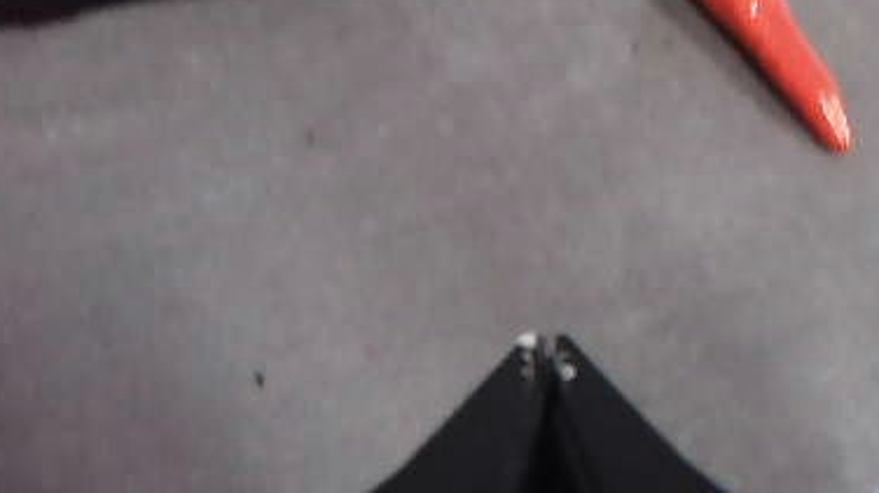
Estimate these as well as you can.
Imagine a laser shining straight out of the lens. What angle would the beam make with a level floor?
55 deg
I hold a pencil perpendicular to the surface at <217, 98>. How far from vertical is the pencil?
0 deg
